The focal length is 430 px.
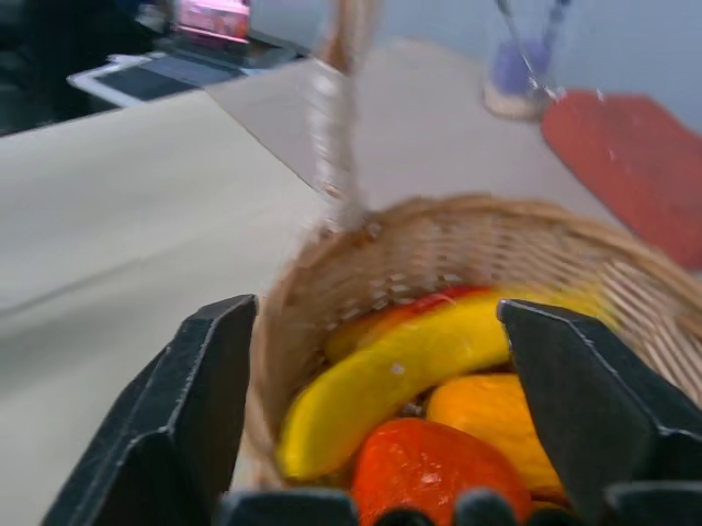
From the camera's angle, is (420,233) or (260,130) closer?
(420,233)

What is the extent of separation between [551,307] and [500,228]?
0.521 feet

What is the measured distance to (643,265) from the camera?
20.0cm

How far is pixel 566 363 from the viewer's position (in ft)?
0.251

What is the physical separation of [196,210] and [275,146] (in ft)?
0.425

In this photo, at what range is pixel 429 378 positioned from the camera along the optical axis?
207 mm

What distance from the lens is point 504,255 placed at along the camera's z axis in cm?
25.1

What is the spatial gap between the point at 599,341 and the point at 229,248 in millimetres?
317

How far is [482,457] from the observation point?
0.154 m

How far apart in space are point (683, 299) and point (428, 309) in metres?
0.115

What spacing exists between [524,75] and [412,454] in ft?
1.599

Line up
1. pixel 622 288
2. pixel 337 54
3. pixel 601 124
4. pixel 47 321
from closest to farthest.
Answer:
pixel 337 54 → pixel 622 288 → pixel 47 321 → pixel 601 124

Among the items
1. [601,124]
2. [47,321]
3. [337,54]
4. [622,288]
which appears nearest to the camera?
[337,54]

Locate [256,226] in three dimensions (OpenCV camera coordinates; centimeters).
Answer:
(-7.9, -3.2, 37.8)

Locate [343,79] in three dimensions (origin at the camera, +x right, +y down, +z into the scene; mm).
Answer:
(-1, -66, 155)

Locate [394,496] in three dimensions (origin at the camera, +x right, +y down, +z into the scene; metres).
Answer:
(0.016, 0.079, 0.145)

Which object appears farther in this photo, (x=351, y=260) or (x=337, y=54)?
(x=351, y=260)

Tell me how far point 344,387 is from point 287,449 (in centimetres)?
3.9

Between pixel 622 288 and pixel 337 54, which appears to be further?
pixel 622 288

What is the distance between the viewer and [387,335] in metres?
0.216

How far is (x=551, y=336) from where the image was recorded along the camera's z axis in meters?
0.082

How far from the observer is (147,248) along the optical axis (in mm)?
356

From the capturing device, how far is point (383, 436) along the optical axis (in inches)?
6.44
